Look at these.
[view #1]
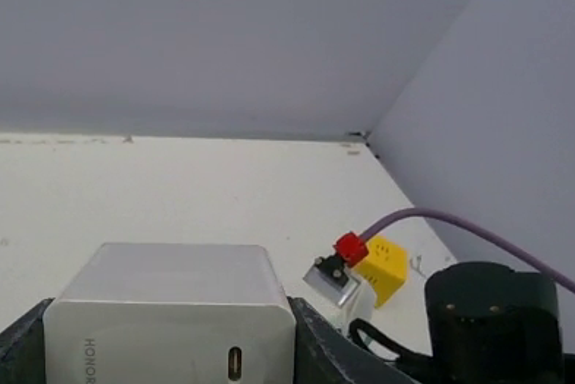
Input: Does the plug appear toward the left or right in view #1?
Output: Left
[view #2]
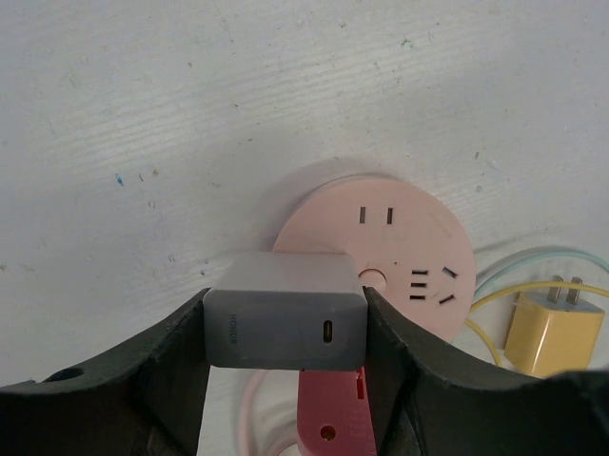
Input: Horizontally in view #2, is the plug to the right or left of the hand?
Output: Right
